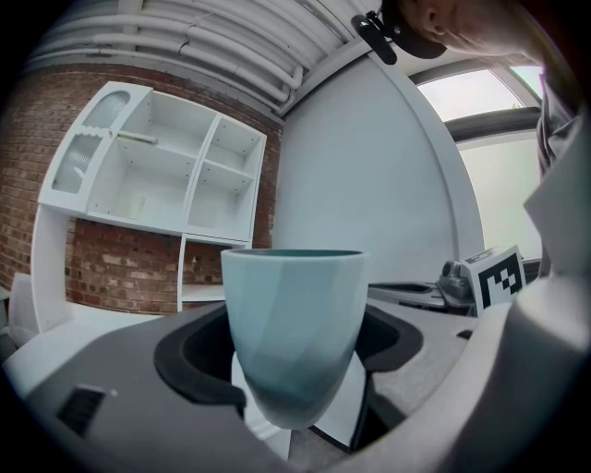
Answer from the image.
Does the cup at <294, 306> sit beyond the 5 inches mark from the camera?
No.
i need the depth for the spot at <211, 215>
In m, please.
0.719 metres.
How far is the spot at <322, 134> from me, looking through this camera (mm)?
830 millimetres.
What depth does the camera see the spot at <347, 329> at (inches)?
2.4 inches.
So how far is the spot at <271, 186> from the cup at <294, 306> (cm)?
115.9 centimetres.
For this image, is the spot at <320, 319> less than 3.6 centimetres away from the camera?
No.
